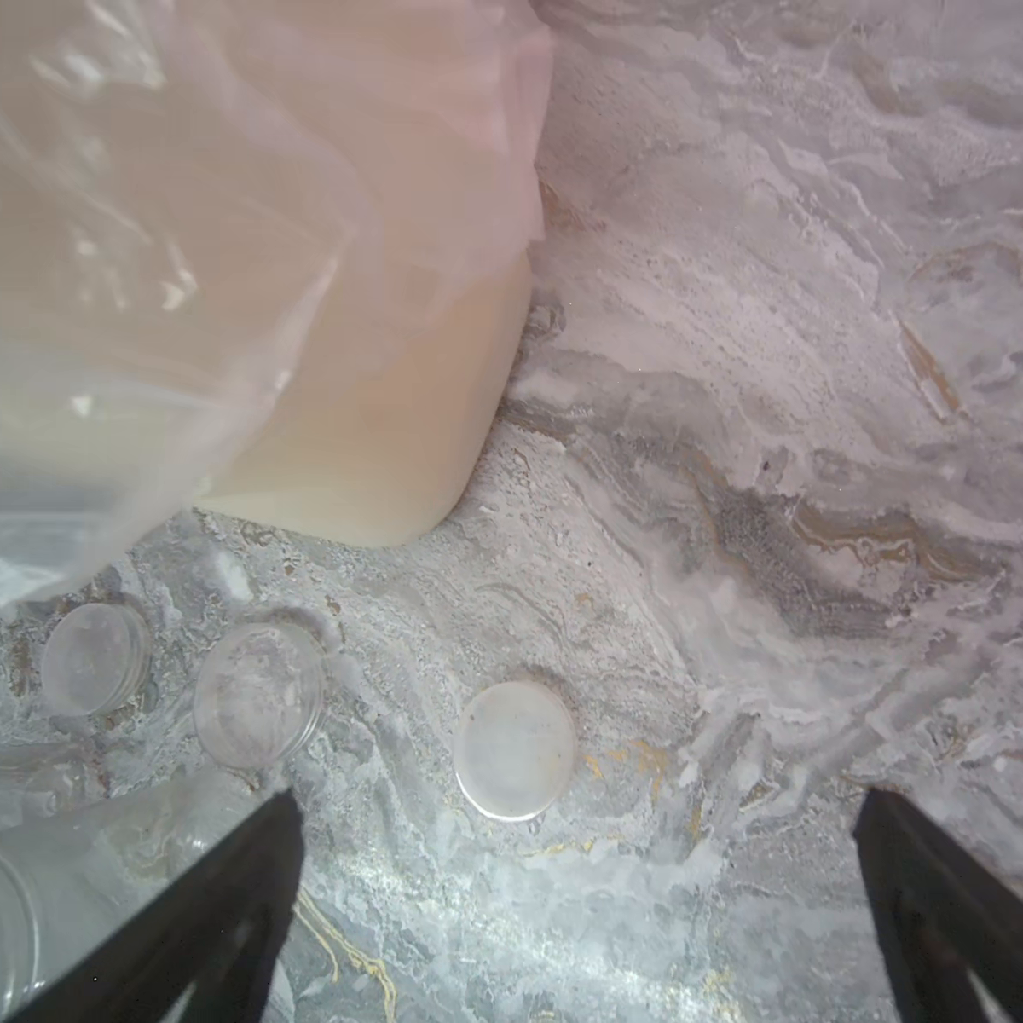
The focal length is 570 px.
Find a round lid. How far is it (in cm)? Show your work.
Location: (515, 736)
Edge pixels: (453, 751), (575, 751)
Size in pixels = 575 - 453 = 122 px
Real size: about 5.8 cm
Distance = focal length * real size / size in pixels = 570 * 5.8 / 122 = 27.1 cm
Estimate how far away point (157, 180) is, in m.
0.08
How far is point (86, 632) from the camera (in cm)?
31.9
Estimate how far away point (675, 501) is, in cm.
28.1
